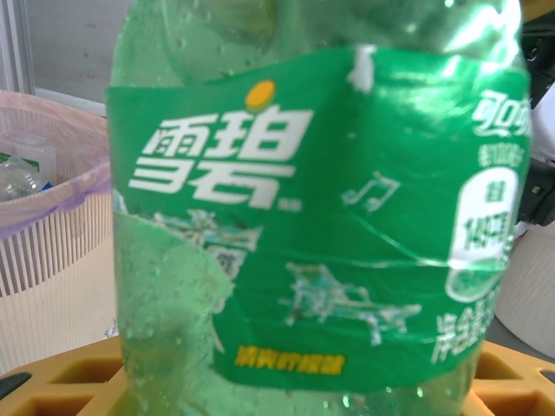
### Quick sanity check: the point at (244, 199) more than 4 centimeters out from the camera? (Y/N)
Y

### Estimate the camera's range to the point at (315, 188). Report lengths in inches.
around 2.0 inches

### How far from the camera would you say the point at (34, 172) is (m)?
around 0.424 meters

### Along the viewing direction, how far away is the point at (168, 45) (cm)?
around 6.1 centimeters

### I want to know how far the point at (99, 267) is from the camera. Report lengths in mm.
around 413 millimeters

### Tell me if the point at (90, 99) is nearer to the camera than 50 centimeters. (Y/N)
N

